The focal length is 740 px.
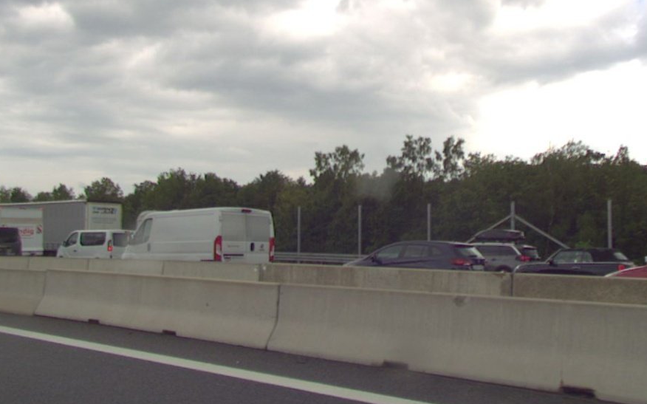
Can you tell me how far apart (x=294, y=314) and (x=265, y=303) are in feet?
1.78

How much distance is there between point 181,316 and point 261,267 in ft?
17.9

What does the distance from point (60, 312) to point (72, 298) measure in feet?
0.92

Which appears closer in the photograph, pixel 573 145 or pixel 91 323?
pixel 91 323

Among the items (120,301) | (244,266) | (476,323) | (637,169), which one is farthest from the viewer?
(637,169)

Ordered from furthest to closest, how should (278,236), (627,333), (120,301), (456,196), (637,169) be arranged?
(456,196)
(637,169)
(278,236)
(120,301)
(627,333)

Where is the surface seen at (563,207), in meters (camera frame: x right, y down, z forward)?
(23.54, 0.51, 71.65)

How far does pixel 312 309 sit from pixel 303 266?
6.18 m

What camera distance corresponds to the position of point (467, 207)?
72.2m

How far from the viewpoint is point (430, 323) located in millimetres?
7563

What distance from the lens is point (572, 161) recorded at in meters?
71.2

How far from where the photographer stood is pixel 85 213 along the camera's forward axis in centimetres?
4672

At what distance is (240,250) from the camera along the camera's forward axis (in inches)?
739

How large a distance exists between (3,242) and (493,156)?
2307 inches

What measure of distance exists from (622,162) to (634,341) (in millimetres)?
67230

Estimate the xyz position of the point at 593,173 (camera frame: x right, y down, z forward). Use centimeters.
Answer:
(2675, -274, 7242)

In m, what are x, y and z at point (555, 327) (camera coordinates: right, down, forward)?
(2.12, 1.11, 6.65)

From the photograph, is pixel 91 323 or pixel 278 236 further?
pixel 278 236

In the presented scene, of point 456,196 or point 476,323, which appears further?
point 456,196

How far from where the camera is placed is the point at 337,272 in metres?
14.2

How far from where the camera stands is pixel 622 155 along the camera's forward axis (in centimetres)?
6843

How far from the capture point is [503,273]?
11841 mm

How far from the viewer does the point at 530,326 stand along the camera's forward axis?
686cm
